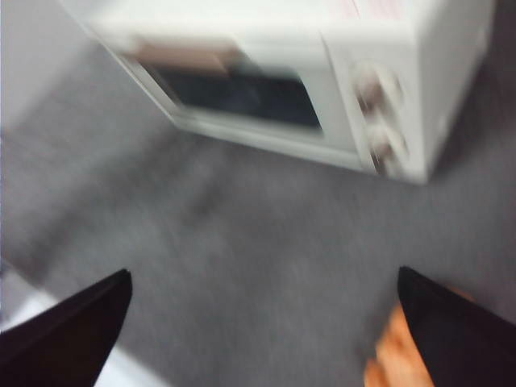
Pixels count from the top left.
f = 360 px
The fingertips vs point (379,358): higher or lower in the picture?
Higher
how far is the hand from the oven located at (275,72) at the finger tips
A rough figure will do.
233 millimetres
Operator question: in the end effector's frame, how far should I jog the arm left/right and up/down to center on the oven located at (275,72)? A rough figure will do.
9 millimetres right, 55 millimetres up
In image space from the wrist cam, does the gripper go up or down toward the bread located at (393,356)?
Down
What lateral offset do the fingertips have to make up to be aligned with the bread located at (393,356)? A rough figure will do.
99 millimetres right
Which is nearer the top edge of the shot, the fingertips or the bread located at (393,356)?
The fingertips
